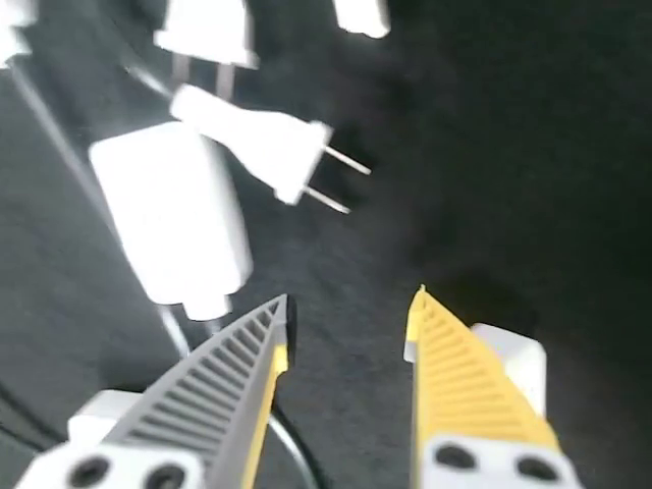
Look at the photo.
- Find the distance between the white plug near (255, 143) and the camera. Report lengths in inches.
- 5.0 in
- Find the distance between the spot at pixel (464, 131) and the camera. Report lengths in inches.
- 5.3 in
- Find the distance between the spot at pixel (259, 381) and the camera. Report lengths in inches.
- 3.9 in
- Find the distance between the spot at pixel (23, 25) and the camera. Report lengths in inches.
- 5.8 in
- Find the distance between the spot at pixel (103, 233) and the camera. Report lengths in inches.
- 6.3 in
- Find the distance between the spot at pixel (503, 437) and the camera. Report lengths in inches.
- 3.2 in
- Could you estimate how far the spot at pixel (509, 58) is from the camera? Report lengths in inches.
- 5.0 in
